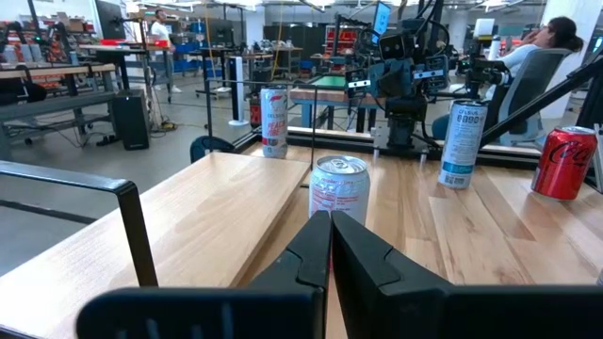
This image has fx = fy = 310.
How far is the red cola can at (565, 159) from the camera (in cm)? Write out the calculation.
True size ≈ 12.3 cm
Edge pixels: (553, 197), (576, 126)
Size in pixels = √((576 - 553)² + (197 - 126)²) = 75 px
Distance from the camera = focal length × true size / size in pixels = 310 × 12.3 / 75 = 50.8 cm
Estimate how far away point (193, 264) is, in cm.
28.6
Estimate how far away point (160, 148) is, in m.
3.382
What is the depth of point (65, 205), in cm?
213.9
